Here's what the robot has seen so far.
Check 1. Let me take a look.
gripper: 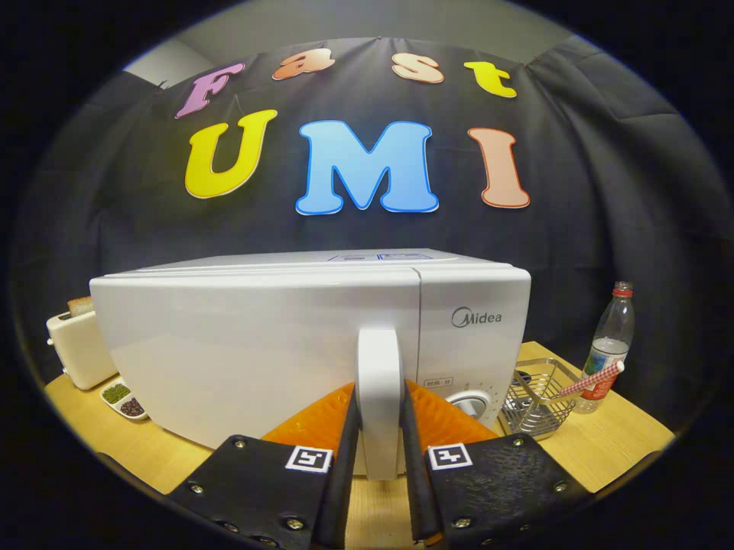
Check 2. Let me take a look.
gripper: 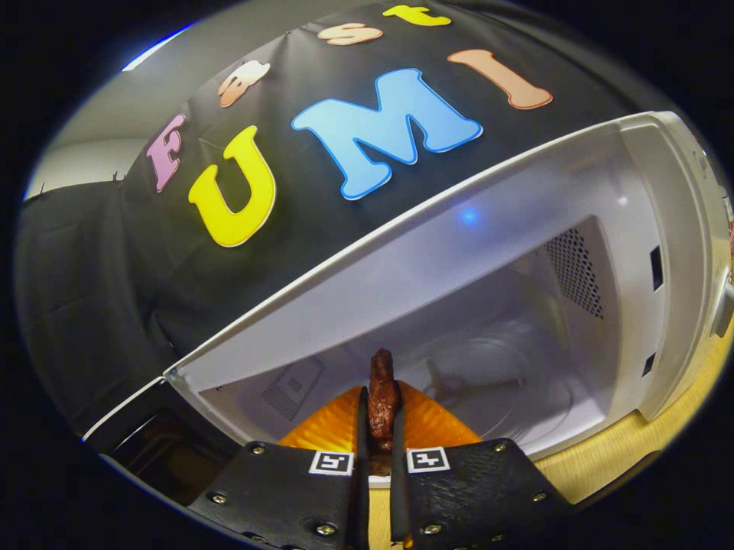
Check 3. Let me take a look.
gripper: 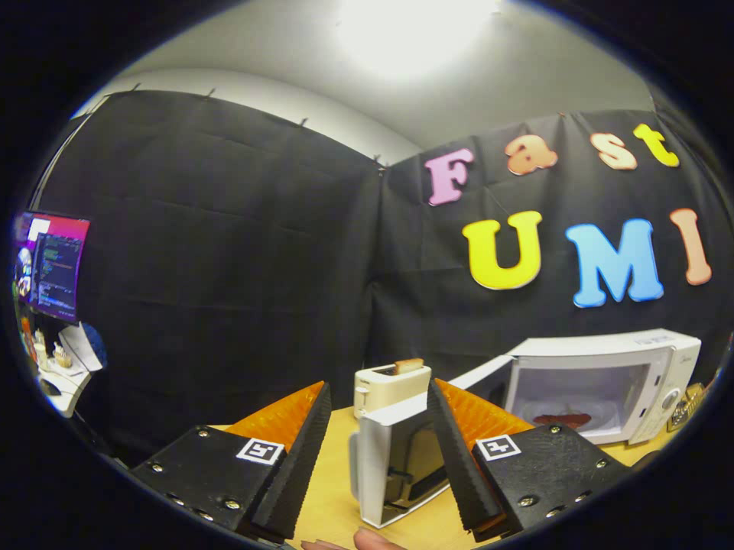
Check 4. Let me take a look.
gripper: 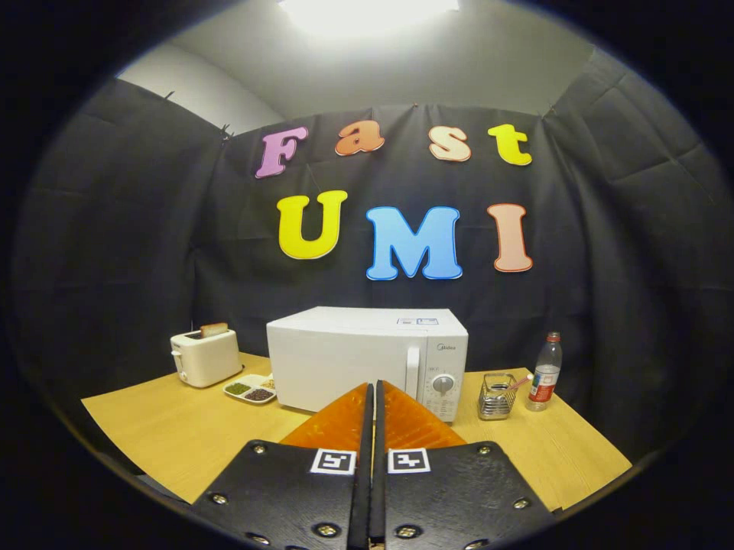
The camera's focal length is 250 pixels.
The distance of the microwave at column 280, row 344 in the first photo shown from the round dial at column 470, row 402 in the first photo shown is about 0.12 m.
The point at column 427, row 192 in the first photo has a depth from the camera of 0.57 m.
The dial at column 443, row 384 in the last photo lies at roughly 0.39 m from the camera.
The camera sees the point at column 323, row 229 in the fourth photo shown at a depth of 0.95 m.
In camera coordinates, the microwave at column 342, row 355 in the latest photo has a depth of 0.44 m.
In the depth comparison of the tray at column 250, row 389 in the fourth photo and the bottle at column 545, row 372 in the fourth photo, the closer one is the bottle.
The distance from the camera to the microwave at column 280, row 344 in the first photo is 0.13 m.
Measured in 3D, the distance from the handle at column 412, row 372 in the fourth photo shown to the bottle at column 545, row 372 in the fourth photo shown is 0.29 m.
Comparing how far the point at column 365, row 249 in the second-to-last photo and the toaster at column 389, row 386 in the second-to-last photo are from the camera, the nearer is the toaster at column 389, row 386 in the second-to-last photo.
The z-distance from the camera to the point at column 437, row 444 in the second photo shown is 0.07 m.
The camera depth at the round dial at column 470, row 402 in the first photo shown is 0.13 m.
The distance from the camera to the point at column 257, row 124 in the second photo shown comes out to 0.50 m.
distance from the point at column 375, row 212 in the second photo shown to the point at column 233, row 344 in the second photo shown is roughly 0.42 m
